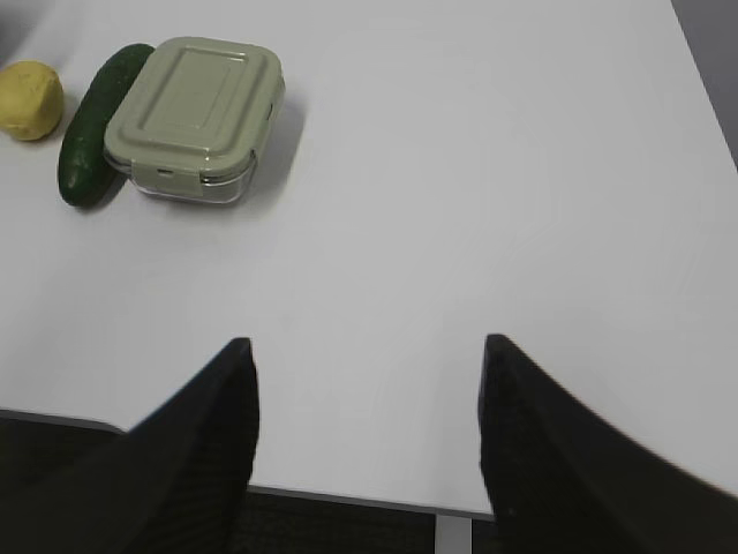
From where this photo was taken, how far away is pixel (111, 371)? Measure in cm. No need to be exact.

about 34 centimeters

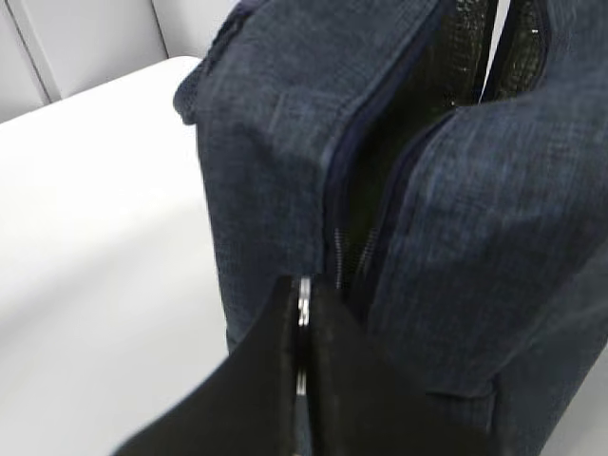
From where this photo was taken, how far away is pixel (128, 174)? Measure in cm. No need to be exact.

about 48 centimeters

